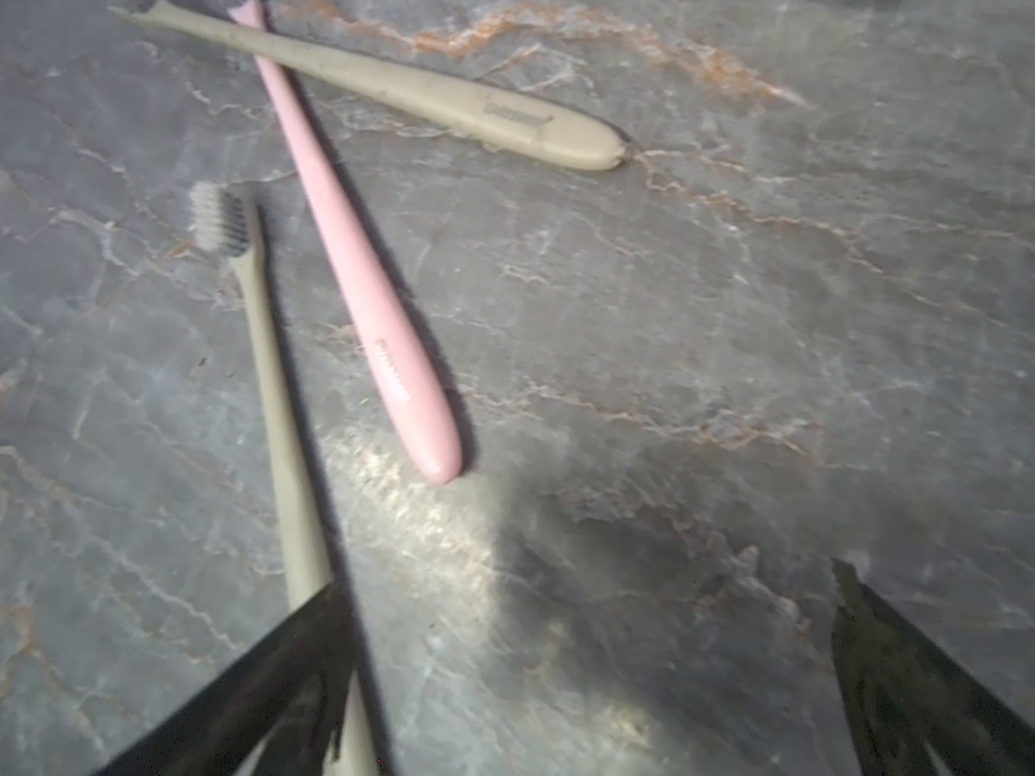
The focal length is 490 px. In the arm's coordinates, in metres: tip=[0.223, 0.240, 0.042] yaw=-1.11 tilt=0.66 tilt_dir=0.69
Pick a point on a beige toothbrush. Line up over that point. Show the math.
Beige toothbrush: pixel (379, 84)
Where the gripper would land: (613, 571)
Error right in the picture ≈ -0.069 m
Error up in the picture ≈ 0.127 m
Picture right, in the arm's axes = (cos(yaw), sin(yaw)) = (cos(-1.11), sin(-1.11)) = (0.445, -0.896)
Picture up, in the arm's axes = (-sin(yaw), cos(yaw)) = (0.896, 0.445)
Move = error right × picture right + error up × picture up = -0.069 × (0.445, -0.896) + 0.127 × (0.896, 0.445) = (0.083, 0.118) m
New position = tip + move = (0.223, 0.240) + (0.083, 0.118) = (0.306, 0.358) m
Distance to move = √(0.083² + 0.118²) = 0.144 m
Lined up before moving (within 0.02 m)? 0.144 ≥ 0.02, so no
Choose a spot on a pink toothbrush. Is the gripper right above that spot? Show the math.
Pink toothbrush: pixel (346, 238)
Where the gripper would land: (613, 571)
Error right in the picture ≈ -0.078 m
Error up in the picture ≈ 0.084 m
Picture right, in the arm's axes = (cos(yaw), sin(yaw)) = (cos(-1.11), sin(-1.11)) = (0.445, -0.896)
Picture up, in the arm's axes = (-sin(yaw), cos(yaw)) = (0.896, 0.445)
Move = error right × picture right + error up × picture up = -0.078 × (0.445, -0.896) + 0.084 × (0.896, 0.445) = (0.041, 0.107) m
New position = tip + move = (0.223, 0.240) + (0.041, 0.107) = (0.264, 0.347) m
Distance to move = √(0.041² + 0.107²) = 0.115 m
Lined up (within 0.02 m)? 0.115 ≥ 0.02, so no
